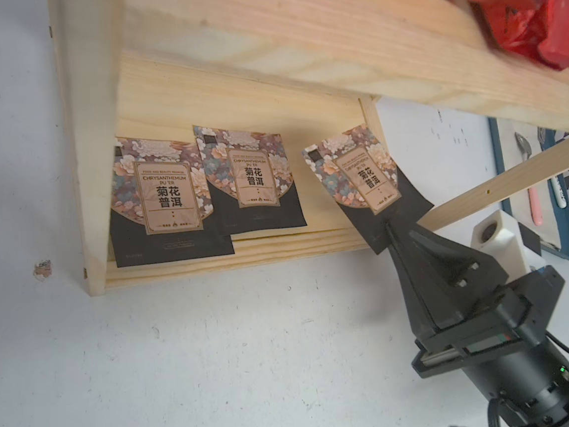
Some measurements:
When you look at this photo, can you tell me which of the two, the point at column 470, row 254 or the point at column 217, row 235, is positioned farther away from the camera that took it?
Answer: the point at column 217, row 235
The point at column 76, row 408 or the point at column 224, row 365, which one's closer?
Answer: the point at column 76, row 408
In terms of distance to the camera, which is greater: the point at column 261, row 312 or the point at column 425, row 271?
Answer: the point at column 261, row 312
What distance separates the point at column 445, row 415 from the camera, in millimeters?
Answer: around 333 mm
